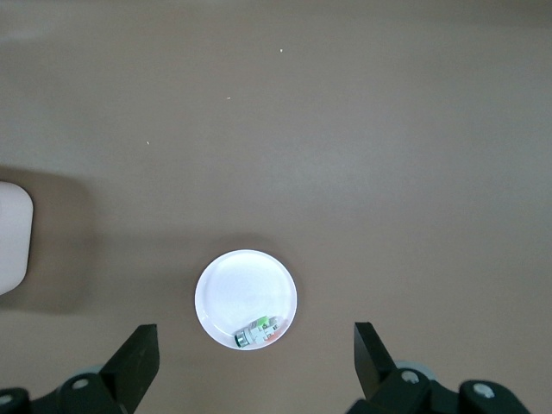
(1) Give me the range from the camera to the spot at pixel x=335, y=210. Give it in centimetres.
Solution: around 61.8 centimetres
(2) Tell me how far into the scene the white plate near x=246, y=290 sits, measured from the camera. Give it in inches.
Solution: around 24.3 inches
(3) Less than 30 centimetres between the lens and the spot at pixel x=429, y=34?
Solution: no
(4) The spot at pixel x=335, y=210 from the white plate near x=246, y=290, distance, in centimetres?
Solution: around 22.2 centimetres
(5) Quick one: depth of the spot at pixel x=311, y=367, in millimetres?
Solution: around 628 millimetres
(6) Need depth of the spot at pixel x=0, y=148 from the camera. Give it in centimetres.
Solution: around 59.8 centimetres
